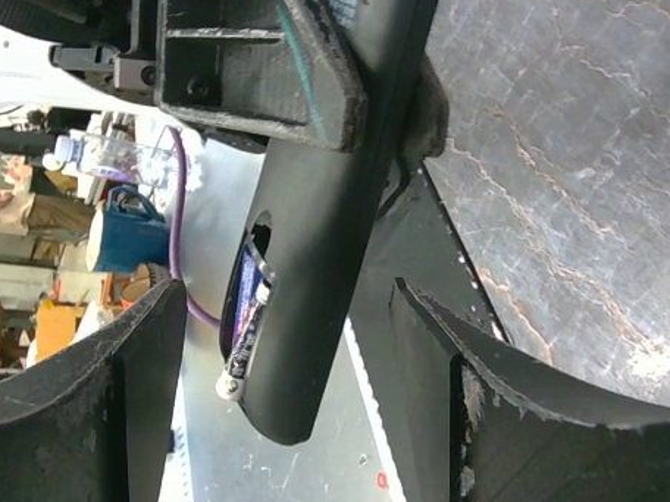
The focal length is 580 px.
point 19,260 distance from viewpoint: 190 inches
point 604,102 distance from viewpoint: 11 inches
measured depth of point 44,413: 3 inches
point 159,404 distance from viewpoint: 5 inches
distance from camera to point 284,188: 6 inches
